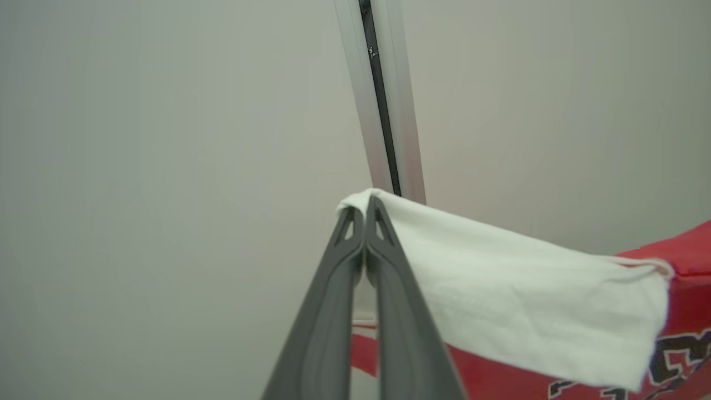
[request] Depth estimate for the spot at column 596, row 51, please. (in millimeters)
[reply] 426 millimeters
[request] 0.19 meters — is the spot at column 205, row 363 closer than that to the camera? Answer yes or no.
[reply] no
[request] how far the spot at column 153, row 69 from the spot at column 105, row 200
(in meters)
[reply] 0.196 meters
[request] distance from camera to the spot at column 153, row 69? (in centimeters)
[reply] 33.9 centimeters
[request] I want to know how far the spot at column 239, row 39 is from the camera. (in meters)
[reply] 0.347 meters
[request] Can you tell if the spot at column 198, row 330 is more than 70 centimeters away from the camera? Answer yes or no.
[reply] no
